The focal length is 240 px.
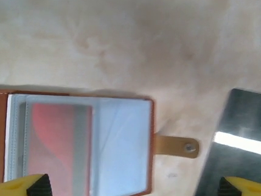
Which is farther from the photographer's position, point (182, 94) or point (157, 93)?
point (182, 94)

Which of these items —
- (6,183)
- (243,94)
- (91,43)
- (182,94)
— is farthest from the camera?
(182,94)

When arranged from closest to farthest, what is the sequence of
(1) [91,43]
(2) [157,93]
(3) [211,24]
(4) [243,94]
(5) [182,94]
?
(4) [243,94]
(1) [91,43]
(2) [157,93]
(5) [182,94]
(3) [211,24]

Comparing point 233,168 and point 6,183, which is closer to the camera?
point 6,183

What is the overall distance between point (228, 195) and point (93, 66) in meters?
0.168

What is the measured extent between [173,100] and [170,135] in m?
0.042

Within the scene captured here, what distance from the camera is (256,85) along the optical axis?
0.429 meters

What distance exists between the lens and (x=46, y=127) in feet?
0.612

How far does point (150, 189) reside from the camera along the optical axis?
25.9 centimetres

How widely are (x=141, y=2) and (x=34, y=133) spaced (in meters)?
0.174

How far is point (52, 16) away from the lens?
0.655ft

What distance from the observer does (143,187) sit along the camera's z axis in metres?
0.251

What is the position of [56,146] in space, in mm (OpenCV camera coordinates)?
(-59, 39, 191)

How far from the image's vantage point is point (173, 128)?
11.47 inches

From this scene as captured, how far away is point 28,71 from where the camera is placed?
188 mm

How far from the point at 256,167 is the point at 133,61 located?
0.517 feet

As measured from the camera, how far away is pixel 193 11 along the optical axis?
12.44 inches

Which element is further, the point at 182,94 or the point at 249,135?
the point at 182,94

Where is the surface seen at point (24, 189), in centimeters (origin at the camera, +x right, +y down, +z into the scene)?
(-3.4, 2.9, 7.7)

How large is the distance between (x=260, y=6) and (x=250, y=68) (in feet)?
0.401

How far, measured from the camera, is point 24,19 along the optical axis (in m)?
0.186

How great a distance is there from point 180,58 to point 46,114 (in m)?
0.182

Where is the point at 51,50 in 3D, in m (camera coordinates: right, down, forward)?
(-0.066, -0.039, 0.199)
